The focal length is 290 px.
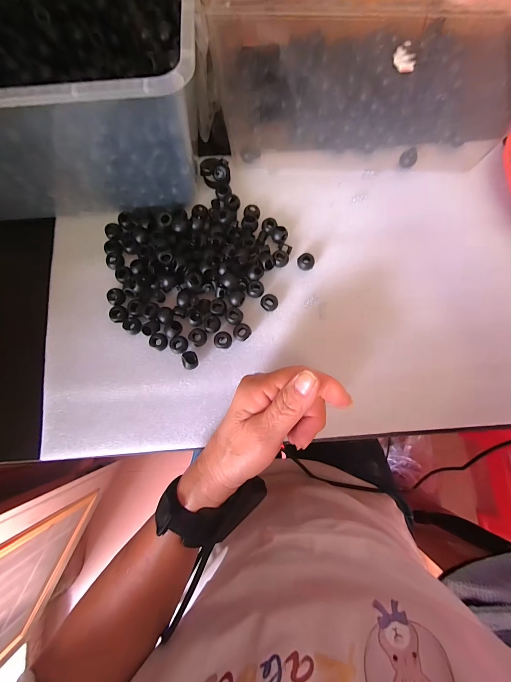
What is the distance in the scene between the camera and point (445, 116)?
34.2 centimetres

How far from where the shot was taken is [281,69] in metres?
0.35

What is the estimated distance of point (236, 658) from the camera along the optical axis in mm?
207

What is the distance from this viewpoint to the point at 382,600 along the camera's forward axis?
0.724 feet

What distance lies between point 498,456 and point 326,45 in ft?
3.58

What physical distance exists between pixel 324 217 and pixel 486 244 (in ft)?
0.56

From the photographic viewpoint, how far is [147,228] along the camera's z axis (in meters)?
0.30

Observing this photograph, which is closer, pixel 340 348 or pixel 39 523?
pixel 340 348

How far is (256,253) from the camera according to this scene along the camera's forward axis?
11.99 inches

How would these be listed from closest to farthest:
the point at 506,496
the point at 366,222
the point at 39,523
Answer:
the point at 366,222, the point at 39,523, the point at 506,496

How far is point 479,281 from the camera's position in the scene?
30.1cm

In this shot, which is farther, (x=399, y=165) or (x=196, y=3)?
(x=399, y=165)

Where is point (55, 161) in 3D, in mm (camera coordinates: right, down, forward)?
(-165, -148, 240)

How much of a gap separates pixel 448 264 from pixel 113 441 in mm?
380

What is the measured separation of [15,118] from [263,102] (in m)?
0.26

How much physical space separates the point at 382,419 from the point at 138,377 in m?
0.24

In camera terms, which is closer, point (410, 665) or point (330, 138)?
point (410, 665)

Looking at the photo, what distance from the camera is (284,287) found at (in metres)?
0.30

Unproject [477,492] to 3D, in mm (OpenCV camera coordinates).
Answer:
(754, 514, 991)

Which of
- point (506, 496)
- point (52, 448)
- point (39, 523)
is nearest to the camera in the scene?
point (52, 448)

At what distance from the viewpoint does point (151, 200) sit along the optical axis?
304mm

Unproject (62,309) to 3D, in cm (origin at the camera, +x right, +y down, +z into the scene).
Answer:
(-19.8, -3.2, 30.0)

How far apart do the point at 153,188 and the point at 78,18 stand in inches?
7.72
